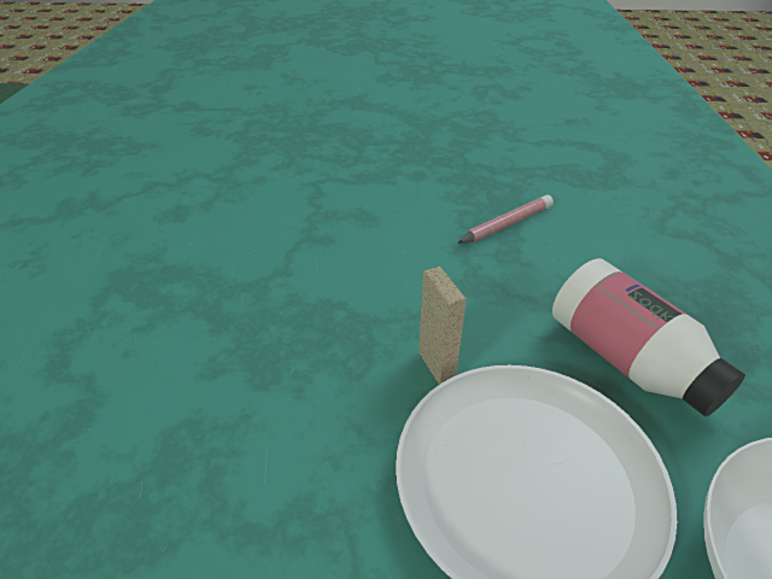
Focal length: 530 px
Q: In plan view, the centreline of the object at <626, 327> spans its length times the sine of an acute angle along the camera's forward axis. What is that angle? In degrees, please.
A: 57 deg
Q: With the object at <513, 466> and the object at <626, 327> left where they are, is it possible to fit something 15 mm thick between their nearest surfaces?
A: yes
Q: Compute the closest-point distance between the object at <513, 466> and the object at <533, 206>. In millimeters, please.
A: 131 mm
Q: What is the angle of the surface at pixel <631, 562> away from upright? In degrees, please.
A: 56 deg
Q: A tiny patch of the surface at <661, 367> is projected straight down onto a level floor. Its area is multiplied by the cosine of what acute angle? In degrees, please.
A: 69 deg
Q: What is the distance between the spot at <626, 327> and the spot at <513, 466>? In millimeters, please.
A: 100 mm
